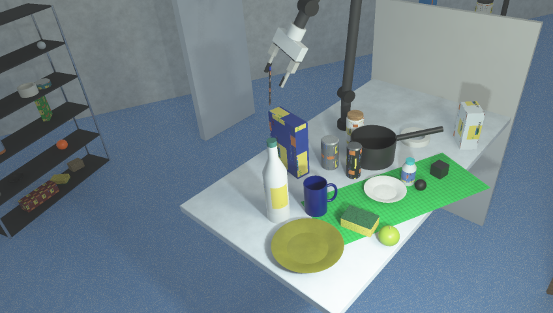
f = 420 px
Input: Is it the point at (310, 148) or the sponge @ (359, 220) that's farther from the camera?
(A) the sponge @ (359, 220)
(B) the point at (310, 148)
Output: (B)
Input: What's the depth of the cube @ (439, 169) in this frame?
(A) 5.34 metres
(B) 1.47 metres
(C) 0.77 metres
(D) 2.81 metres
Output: (B)
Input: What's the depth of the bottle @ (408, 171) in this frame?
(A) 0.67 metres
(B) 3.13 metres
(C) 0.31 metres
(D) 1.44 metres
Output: (D)
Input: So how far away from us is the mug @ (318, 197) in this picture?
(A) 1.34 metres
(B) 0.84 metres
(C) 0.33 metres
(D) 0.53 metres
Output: (A)
